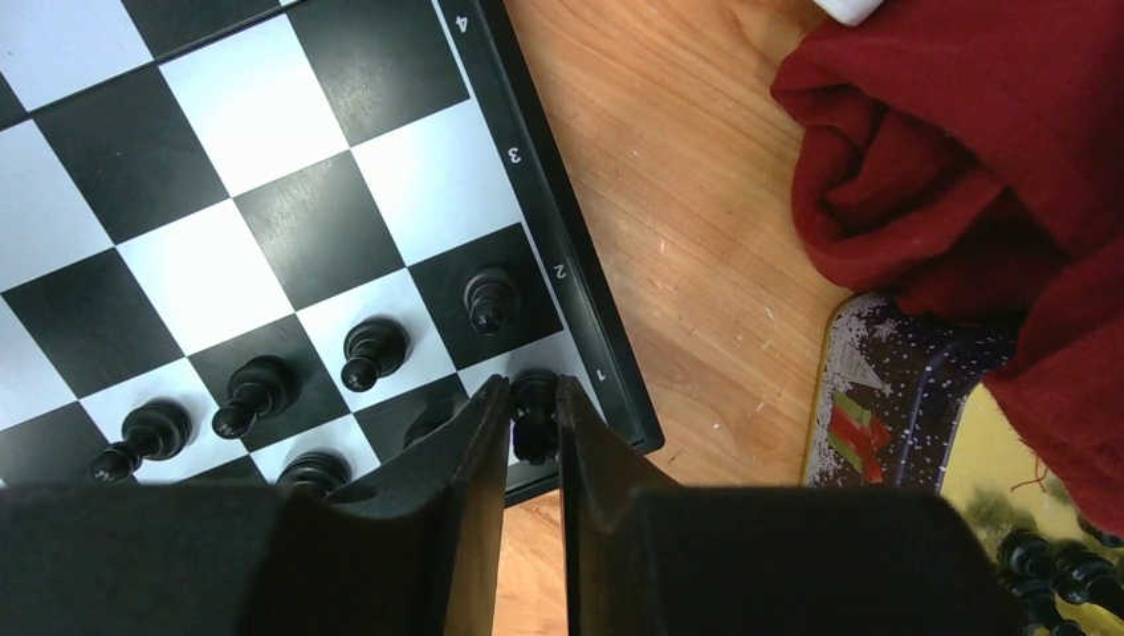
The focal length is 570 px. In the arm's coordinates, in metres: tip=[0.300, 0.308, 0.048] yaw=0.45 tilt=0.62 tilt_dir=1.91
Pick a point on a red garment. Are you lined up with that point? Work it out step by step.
Red garment: pixel (953, 100)
Where the gripper would land if lowered vertically: (533, 387)
Gap right in the picture ≈ 0.079 m
Gap up in the picture ≈ 0.070 m
Picture right, in the arm's axes = (cos(yaw), sin(yaw)) = (cos(0.45), sin(0.45)) = (0.900, 0.435)
Picture up, in the arm's axes = (-sin(yaw), cos(yaw)) = (-0.435, 0.900)
Move = gap right × picture right + gap up × picture up = 0.079 × (0.900, 0.435) + 0.070 × (-0.435, 0.900) = (0.041, 0.097) m
Target = tip + move = (0.300, 0.308) + (0.041, 0.097) = (0.341, 0.405) m
Distance to move = √(0.041² + 0.097²) = 0.105 m
Lined up (within 0.02 m)? 0.105 ≥ 0.02, so no
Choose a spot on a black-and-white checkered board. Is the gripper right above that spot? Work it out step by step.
Black-and-white checkered board: pixel (255, 195)
Where the gripper would land if lowered vertically: (533, 387)
Gap right in the picture ≈ -0.067 m
Gap up in the picture ≈ 0.050 m
Picture right, in the arm's axes = (cos(yaw), sin(yaw)) = (cos(0.45), sin(0.45)) = (0.900, 0.435)
Picture up, in the arm's axes = (-sin(yaw), cos(yaw)) = (-0.435, 0.900)
Move = gap right × picture right + gap up × picture up = -0.067 × (0.900, 0.435) + 0.050 × (-0.435, 0.900) = (-0.082, 0.016) m
Target = tip + move = (0.300, 0.308) + (-0.082, 0.016) = (0.218, 0.324) m
Distance to move = √((-0.082)² + 0.016²) = 0.084 m
Lined up (within 0.02 m)? 0.084 ≥ 0.02, so no
